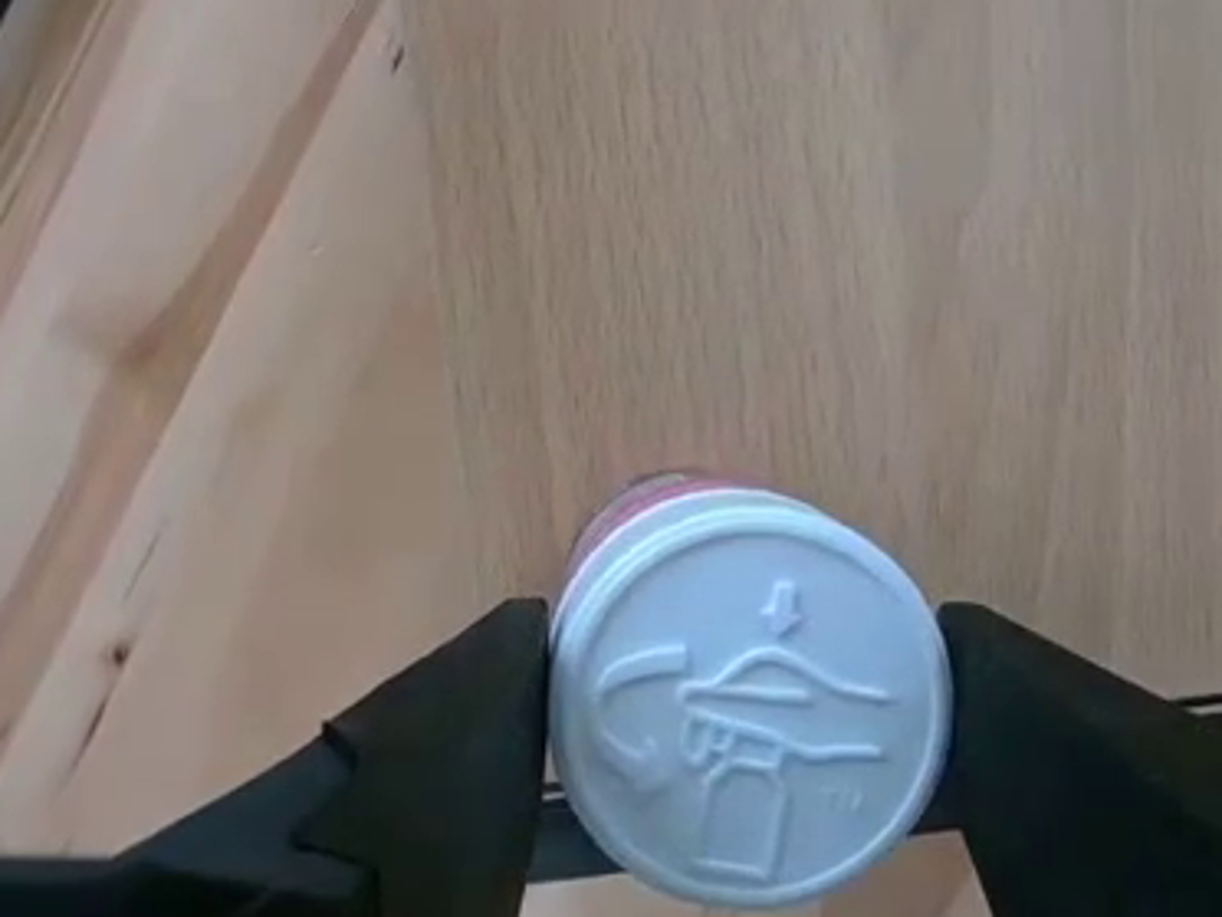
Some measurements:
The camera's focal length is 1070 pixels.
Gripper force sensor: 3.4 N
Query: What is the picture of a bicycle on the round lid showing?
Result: The raised picture on the lid shows hands and a bottle, not a bicycle.
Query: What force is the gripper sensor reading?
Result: The gripper force sensor reads 3.4 N.
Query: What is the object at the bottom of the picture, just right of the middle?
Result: A bottle with a white cap
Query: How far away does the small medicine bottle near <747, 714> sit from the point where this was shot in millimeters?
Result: 93 mm
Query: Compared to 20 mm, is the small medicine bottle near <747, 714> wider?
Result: yes
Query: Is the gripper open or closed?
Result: Partly open, with its jaws around an object
